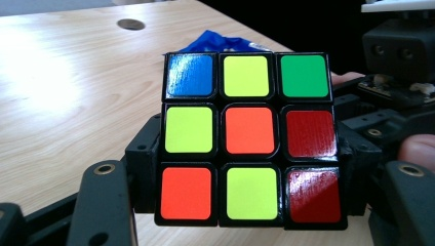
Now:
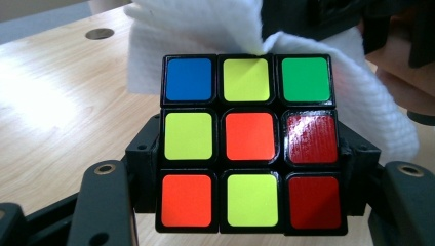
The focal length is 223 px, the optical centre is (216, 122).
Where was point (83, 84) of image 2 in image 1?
[111, 71]
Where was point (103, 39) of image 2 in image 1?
[133, 30]
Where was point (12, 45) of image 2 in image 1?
[45, 17]
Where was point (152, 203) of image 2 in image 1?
on the gripper
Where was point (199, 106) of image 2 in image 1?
moved
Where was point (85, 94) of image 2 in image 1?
[112, 81]
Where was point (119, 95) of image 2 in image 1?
[145, 89]
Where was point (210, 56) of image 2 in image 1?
moved
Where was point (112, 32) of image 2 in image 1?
[143, 25]
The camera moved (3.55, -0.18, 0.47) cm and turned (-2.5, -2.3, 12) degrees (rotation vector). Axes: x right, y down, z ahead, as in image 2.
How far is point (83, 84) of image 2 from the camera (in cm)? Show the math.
In image 1: (111, 71)
Lens distortion: small
Without the rotation = (111, 71) rotated by (2.5, 2.3, -12) degrees = (112, 84)
Disparity in x = 112 - 83 = 29 px
Pixels from centre = 112 - 216 = -104 px
Depth = (focal length * move right - pixels from centre * move ahead) / disparity = (223 * 3.55 - (-104) * 0.47) / 29 = (791.65 - (-48.88)) / 29 = 840.53 / 29 = 29.0 cm
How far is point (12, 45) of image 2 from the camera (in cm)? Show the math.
In image 1: (45, 17)
Lens distortion: small
Without the rotation = (45, 17) rotated by (2.5, 2.3, -12) degrees = (37, 45)
Disparity in x = 37 - 12 = 25 px
Pixels from centre = 37 - 216 = -179 px
Depth = (focal length * move right - pixels from centre * move ahead) / disparity = (223 * 3.55 - (-179) * 0.47) / 25 = (791.65 - (-84.13)) / 25 = 875.78 / 25 = 35.0 cm
